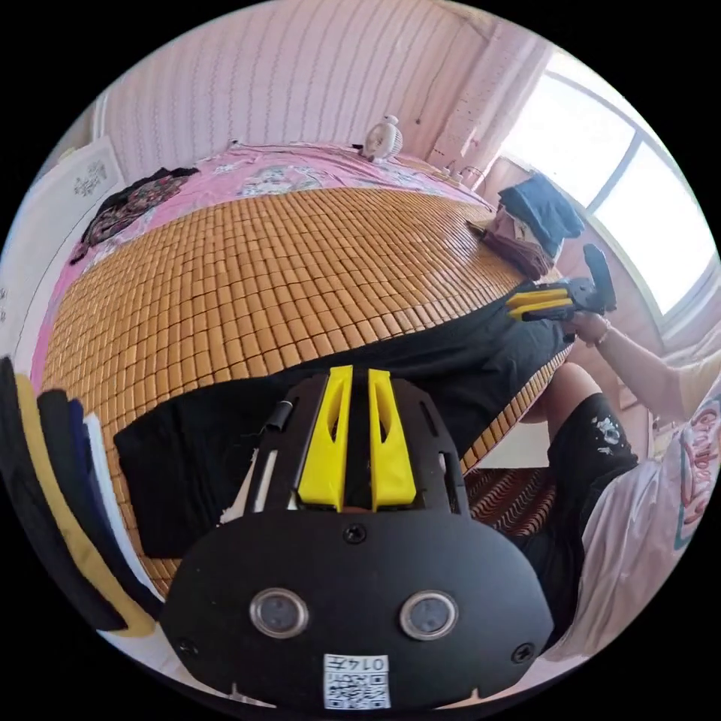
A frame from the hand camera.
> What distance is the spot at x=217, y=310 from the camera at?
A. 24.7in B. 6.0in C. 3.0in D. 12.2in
D
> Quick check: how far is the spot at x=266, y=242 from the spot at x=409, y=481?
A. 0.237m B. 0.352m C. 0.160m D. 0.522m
D
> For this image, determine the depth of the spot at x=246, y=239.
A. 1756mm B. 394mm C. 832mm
B
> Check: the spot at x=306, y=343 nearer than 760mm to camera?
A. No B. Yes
B
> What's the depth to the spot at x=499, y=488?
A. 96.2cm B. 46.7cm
B
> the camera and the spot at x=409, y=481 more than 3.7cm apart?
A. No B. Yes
B
